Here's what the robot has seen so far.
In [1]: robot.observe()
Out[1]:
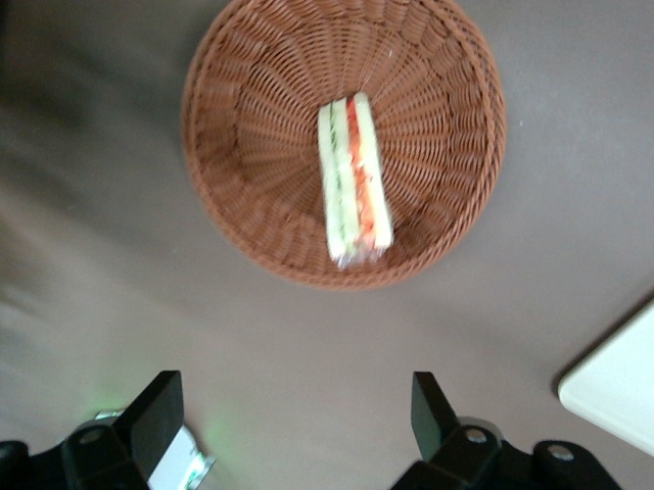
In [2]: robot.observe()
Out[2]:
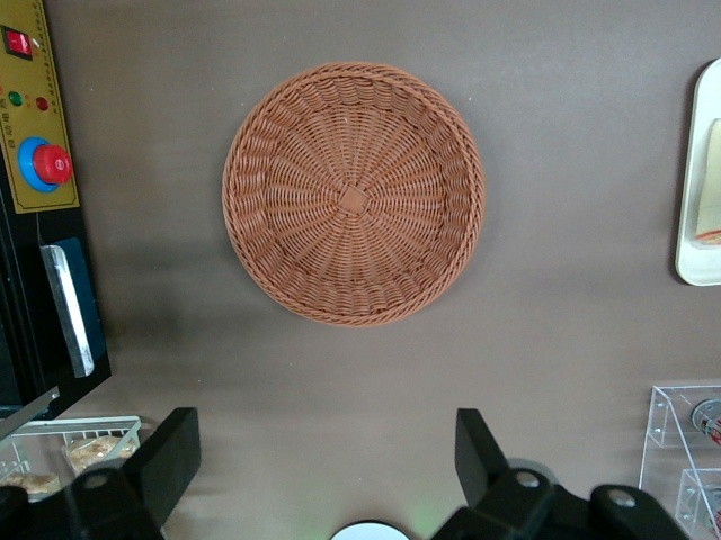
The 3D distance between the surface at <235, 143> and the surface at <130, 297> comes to 27 cm.
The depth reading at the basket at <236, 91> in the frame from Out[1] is 39 cm.
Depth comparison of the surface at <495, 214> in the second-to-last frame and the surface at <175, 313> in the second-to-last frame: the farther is the surface at <175, 313> in the second-to-last frame.
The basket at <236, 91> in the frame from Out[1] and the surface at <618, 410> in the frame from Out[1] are 60 cm apart.
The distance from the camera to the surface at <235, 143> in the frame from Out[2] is 49 cm.
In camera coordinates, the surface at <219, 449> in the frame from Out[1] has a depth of 63 cm.
